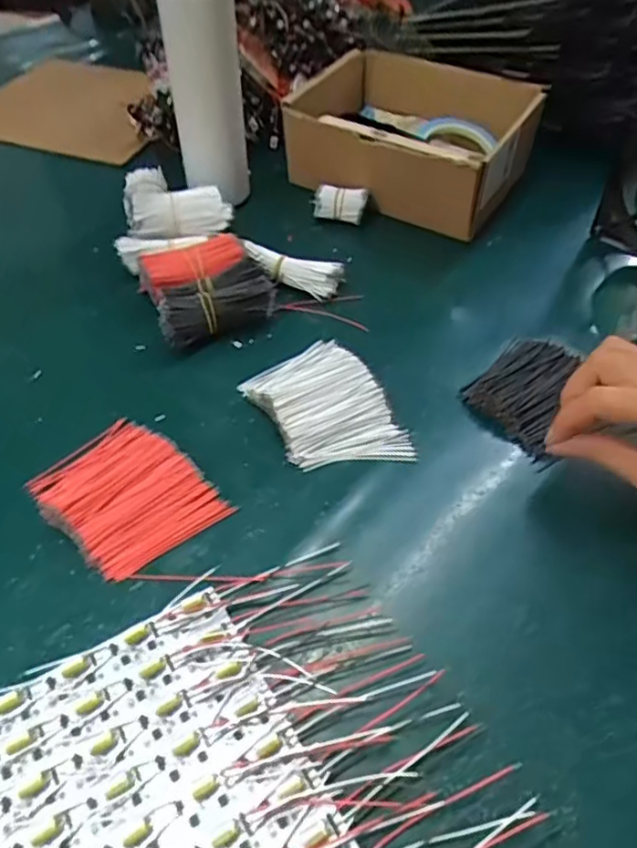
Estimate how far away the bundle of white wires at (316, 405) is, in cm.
47.1
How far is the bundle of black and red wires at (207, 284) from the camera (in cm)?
55.1
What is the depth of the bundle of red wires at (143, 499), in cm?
41.8
